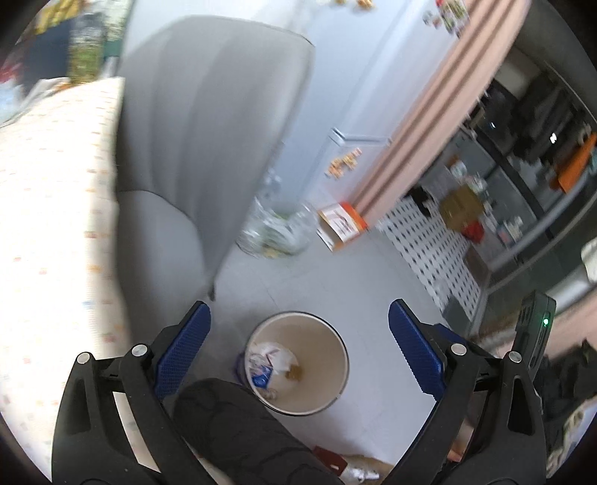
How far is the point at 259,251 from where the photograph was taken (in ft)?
3.362

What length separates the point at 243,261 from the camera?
998 mm

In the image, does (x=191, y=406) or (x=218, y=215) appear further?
(x=218, y=215)

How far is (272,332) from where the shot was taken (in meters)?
0.558

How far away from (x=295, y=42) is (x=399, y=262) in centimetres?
140.0

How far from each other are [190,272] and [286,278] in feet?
2.052

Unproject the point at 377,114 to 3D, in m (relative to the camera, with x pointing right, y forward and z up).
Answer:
(0.312, 0.775, 0.493)

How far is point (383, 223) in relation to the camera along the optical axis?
1.585 metres

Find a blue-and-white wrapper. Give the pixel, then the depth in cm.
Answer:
(266, 364), 60.6 cm

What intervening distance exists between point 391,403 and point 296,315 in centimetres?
81.5

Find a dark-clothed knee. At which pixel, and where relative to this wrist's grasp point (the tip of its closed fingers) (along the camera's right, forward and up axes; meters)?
(239, 429), offset (-0.078, 0.089, -0.219)

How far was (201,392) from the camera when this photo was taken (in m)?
0.266

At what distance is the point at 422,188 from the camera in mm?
2275

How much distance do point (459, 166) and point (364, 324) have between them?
2.251m

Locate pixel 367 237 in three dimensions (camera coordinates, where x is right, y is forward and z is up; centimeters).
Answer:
(43.9, 141.5, 0.9)

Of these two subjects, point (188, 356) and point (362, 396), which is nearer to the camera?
point (188, 356)

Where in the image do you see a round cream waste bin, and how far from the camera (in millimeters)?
(338,358), 495 millimeters

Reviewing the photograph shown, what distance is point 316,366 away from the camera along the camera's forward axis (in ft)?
1.919

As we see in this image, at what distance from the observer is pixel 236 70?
1.035 ft
